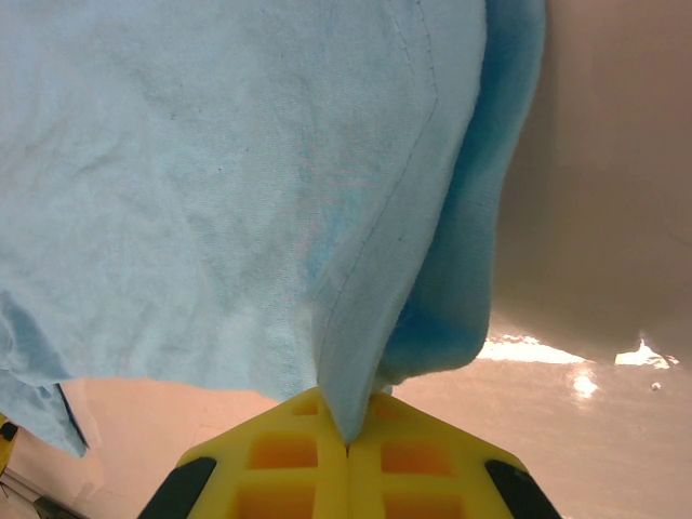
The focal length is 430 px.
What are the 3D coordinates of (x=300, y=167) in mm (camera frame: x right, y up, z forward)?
(-13, 27, 122)

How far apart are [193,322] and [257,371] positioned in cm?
3.8

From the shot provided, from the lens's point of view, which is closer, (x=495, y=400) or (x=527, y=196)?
(x=527, y=196)

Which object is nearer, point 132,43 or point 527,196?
point 527,196

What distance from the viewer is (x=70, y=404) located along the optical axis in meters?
0.327

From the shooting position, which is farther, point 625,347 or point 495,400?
point 495,400

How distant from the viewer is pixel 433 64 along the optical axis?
0.299 feet

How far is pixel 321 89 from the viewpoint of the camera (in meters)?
0.110

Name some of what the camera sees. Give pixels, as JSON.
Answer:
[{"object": "hem", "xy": [367, 260]}]

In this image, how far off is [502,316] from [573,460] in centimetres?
4.2

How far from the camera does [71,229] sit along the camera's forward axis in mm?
218

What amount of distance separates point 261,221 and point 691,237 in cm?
11.0

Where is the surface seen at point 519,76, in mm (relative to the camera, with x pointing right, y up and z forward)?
(34, 36, 82)

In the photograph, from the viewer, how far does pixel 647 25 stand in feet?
0.237

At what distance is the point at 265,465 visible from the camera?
7.0 cm

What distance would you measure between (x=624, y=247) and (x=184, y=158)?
5.28 inches

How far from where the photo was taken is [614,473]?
4.01 inches

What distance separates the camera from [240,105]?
127 millimetres
